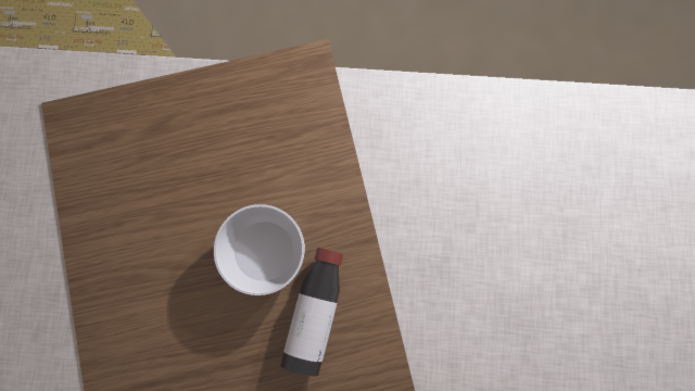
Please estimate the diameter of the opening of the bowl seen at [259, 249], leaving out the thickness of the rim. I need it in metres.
0.09 m
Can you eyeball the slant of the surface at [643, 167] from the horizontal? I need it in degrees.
0 deg
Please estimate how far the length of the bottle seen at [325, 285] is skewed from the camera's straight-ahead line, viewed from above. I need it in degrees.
15 deg
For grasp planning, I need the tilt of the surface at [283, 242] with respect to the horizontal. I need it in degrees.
0 deg
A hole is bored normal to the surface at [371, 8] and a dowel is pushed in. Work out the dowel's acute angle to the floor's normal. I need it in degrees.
90 deg
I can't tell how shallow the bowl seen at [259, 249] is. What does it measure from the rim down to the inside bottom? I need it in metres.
0.03 m
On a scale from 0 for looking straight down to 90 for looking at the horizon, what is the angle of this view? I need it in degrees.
9 deg
